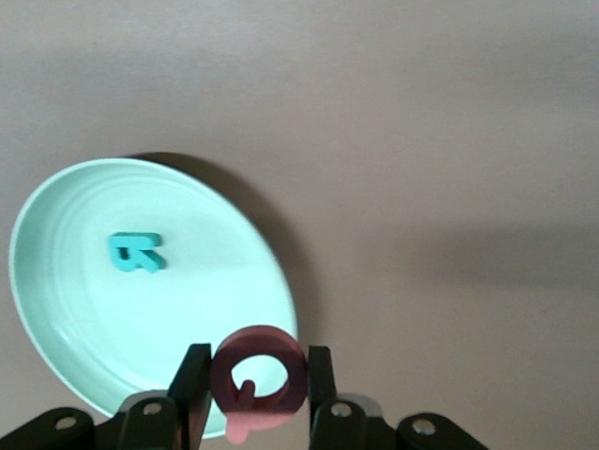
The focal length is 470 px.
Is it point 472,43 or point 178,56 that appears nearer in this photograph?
point 472,43

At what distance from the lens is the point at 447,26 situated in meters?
0.226

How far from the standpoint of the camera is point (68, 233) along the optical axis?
12.43 inches

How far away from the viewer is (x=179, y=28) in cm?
25.6

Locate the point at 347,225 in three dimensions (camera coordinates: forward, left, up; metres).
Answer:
(0.274, -0.027, 0.000)

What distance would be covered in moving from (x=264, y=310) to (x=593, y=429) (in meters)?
0.206

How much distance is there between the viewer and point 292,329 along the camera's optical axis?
276mm

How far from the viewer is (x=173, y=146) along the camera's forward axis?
28.2 cm

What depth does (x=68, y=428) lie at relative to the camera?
0.349 ft

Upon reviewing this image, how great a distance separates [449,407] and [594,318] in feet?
0.330

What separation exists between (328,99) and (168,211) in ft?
0.396

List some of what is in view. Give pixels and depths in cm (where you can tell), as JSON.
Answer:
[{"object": "red-pink ring-shaped letter", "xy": [256, 376]}, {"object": "teal letter", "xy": [134, 253], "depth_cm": 30.1}]

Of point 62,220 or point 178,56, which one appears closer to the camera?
point 178,56

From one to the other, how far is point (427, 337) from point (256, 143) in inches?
6.04

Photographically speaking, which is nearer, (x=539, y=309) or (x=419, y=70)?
(x=419, y=70)

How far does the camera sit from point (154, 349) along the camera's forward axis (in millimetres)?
336

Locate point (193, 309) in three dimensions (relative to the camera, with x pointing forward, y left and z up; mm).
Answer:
(315, 71, -56)

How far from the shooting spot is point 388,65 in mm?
238
